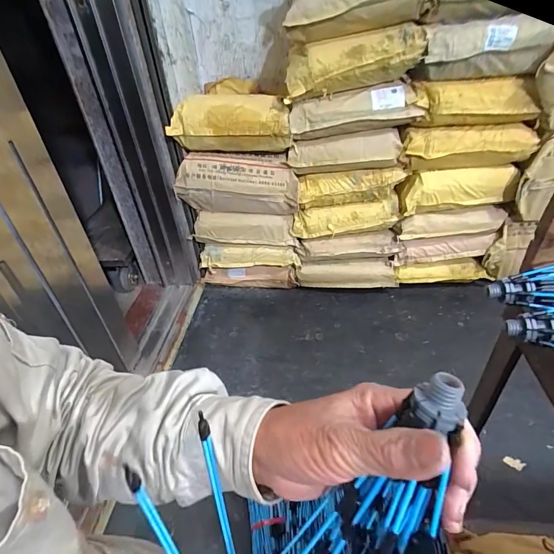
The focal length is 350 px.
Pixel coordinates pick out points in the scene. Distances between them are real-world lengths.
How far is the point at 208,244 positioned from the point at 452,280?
1.01 m

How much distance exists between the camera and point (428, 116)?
115.2cm

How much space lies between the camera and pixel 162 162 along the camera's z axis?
1278 mm

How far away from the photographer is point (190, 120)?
3.767 ft

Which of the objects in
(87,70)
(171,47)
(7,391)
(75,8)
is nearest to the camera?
(7,391)

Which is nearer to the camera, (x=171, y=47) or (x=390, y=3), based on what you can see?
(x=390, y=3)

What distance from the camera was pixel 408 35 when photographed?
3.405 feet

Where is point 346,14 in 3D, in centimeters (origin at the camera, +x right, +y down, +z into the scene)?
(20.0, -75.7, 101.5)

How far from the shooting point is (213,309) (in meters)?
1.46

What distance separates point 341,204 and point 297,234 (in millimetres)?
201

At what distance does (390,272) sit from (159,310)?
981 mm

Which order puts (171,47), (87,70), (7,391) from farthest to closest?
(171,47), (87,70), (7,391)

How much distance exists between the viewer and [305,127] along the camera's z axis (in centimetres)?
117.9

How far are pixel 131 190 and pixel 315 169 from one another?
0.69 meters

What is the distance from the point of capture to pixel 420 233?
4.386ft

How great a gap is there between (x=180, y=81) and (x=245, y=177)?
1.608 ft

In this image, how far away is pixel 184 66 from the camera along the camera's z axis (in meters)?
1.47

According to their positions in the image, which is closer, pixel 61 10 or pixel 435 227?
pixel 61 10

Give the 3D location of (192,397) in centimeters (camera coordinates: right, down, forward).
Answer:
(-6.2, 8.8, 25.6)

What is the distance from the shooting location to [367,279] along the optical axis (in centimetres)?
145.2

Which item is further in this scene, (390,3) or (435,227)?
(435,227)

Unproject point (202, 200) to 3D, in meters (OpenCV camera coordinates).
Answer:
(-0.286, -0.291, 1.345)

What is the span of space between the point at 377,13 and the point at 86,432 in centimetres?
126.4
